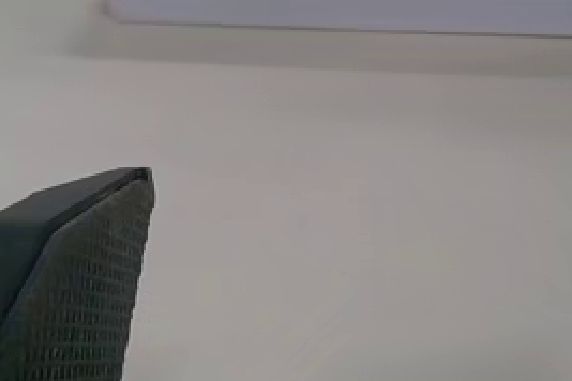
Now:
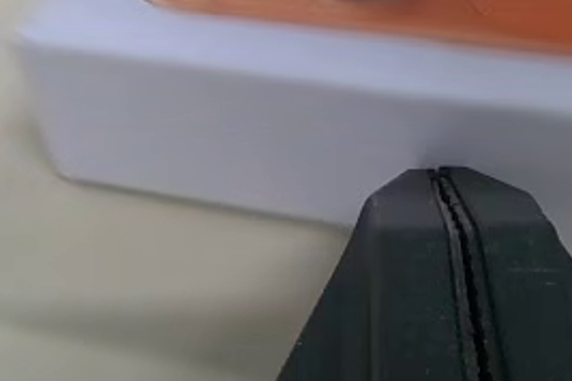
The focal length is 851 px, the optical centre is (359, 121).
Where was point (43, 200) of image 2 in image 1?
[110, 30]
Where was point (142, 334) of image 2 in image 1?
[161, 64]
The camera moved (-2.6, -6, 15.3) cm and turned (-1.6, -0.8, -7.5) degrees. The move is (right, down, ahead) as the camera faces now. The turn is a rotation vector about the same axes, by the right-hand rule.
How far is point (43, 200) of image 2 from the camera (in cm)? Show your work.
In image 1: (110, 30)
Lens distortion: small
Without the rotation = (110, 30) rotated by (1.6, 0.8, 7.5) degrees = (137, -25)
Parallax in y = -25 - 200 = -225 px
Pixels from centre = -25 - 121 = -146 px
Depth = (focal length * move down - pixels from centre * move ahead) / parallax = (851 * (-6) - (-146) * 15.3) / (-225) = (-5106 - (-2233.8)) / (-225) = -2872.2 / (-225) = 12.8 cm
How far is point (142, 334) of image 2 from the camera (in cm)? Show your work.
In image 1: (161, 64)
Lens distortion: small
Without the rotation = (161, 64) rotated by (1.6, 0.8, 7.5) degrees = (184, 16)
Parallax in y = 16 - 334 = -318 px
Pixels from centre = 16 - 121 = -105 px
Depth = (focal length * move down - pixels from centre * move ahead) / parallax = (851 * (-6) - (-105) * 15.3) / (-318) = (-5106 - (-1606.5)) / (-318) = -3499.5 / (-318) = 11.0 cm
